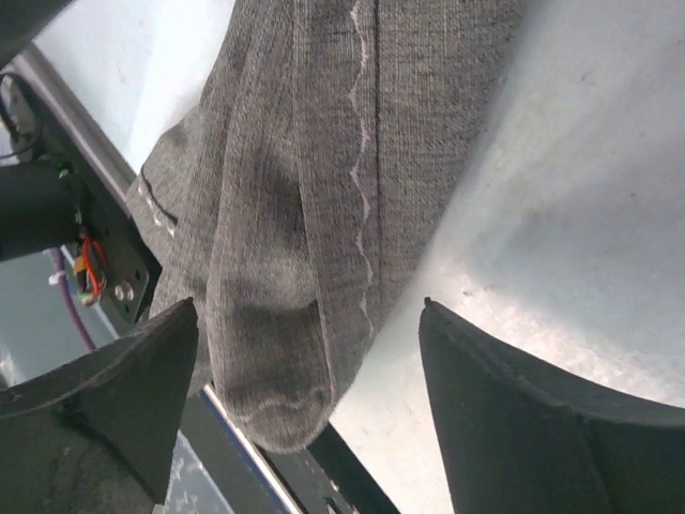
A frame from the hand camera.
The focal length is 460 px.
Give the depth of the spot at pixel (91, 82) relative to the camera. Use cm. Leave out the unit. 28.3
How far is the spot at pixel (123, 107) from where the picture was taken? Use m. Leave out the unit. 0.269
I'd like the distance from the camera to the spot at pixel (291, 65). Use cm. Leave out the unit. 14.2
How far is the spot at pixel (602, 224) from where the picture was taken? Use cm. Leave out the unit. 13.6
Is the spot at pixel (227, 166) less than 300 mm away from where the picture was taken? yep
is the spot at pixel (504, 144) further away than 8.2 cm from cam yep
